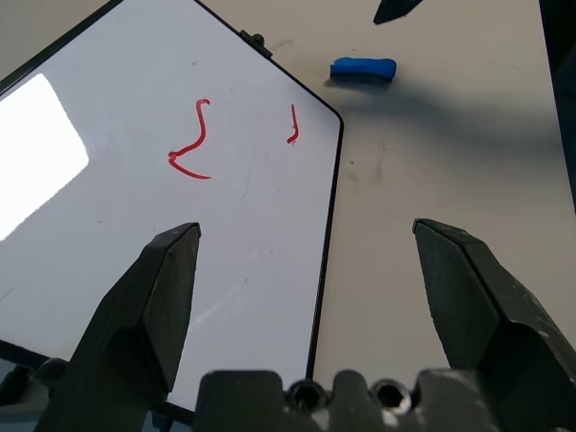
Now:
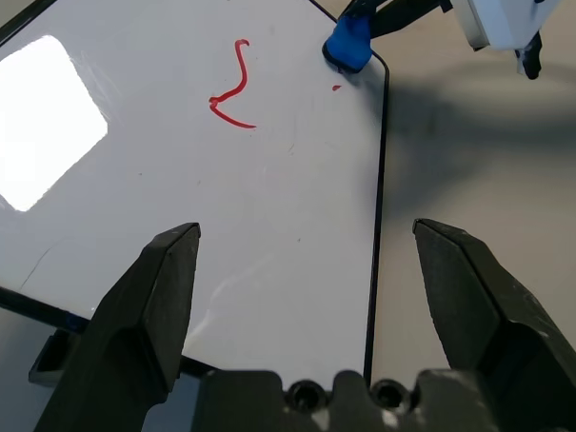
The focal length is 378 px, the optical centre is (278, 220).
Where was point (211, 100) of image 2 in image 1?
[170, 154]
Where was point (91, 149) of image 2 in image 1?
[56, 201]
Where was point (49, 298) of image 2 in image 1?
[8, 335]
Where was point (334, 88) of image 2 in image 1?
[289, 140]
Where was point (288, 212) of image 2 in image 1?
[237, 255]
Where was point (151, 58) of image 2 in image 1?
[117, 118]
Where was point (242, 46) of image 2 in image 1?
[203, 105]
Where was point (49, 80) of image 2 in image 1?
[22, 140]
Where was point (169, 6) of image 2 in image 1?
[137, 71]
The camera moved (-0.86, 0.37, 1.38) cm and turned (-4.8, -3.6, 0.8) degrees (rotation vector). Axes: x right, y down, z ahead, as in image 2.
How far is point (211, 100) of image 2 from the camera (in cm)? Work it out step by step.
Match in image 1: (170, 154)
Lens distortion: small
Corrected for the turn = (170, 154) rotated by (4.8, 3.6, -0.8) degrees = (192, 124)
Parallax in y = 124 - 100 = 24 px
Pixels from centre = 124 - 220 = -96 px
Depth = (focal length * move down - pixels from centre * move ahead) / parallax = (378 * 0.37 - (-96) * 1.38) / 24 = (139.86 - (-132.48)) / 24 = 272.34 / 24 = 11.3 cm
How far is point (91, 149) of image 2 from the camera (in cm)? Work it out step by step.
Match in image 1: (56, 201)
Lens distortion: small
Corrected for the turn = (56, 201) rotated by (4.8, 3.6, -0.8) degrees = (85, 173)
Parallax in y = 173 - 149 = 24 px
Pixels from centre = 173 - 220 = -47 px
Depth = (focal length * move down - pixels from centre * move ahead) / parallax = (378 * 0.37 - (-47) * 1.38) / 24 = (139.86 - (-64.86)) / 24 = 204.72 / 24 = 8.5 cm
